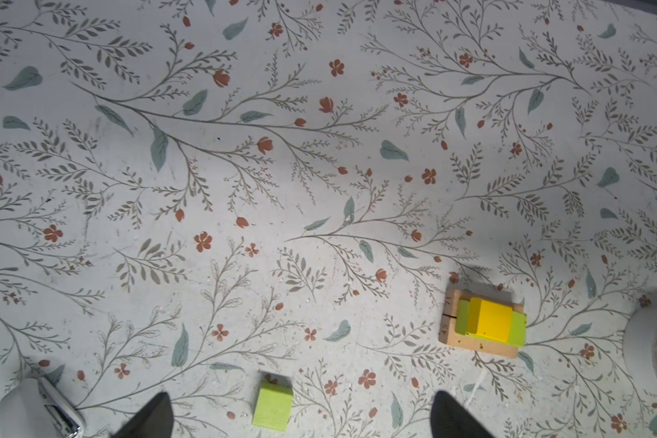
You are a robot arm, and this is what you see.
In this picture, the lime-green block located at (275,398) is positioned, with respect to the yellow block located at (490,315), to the left.
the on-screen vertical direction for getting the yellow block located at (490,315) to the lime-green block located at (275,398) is down
